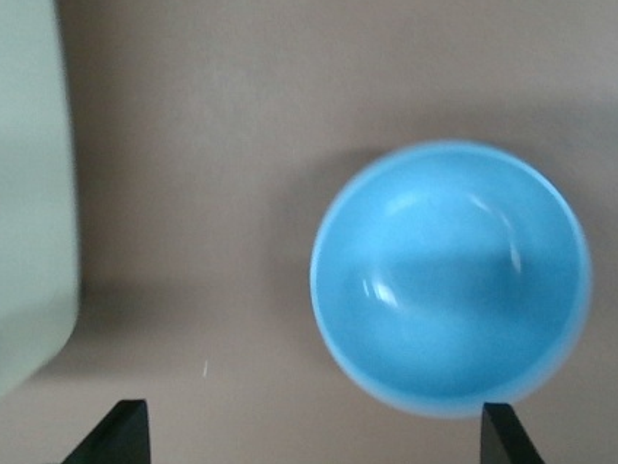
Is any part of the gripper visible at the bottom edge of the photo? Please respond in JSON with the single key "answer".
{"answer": "yes"}
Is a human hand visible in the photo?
No, there is no human hand visible in the photo.
Camera distance of the surface at column 318, row 164?
31.6 cm
How far does the blue bowl at column 449, row 277 lie from the point of view of this shot?
30.6 cm
does the surface at column 440, row 116 sit further than 20 cm away from the lens
(Y/N)
Y
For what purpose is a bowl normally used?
A bowl is normally used for holding or serving food.
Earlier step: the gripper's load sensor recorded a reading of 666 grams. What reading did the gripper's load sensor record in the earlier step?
The gripper's load sensor recorded a reading of 666 grams.
